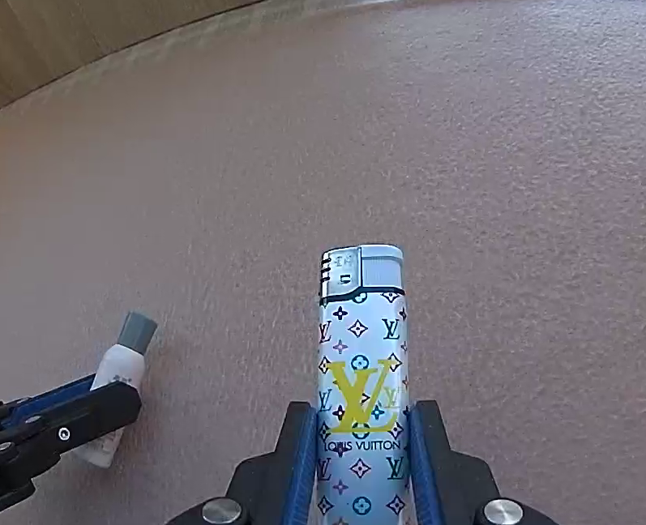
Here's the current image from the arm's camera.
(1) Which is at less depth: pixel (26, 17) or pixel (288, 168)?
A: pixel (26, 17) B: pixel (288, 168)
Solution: B
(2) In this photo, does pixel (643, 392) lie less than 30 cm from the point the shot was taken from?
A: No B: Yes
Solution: B
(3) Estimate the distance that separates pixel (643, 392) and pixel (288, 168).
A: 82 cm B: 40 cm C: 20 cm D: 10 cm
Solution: C
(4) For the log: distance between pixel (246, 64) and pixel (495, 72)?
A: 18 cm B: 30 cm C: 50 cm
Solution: A
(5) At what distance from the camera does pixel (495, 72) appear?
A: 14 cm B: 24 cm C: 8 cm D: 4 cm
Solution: B
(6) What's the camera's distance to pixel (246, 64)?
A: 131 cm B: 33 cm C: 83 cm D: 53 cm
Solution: B
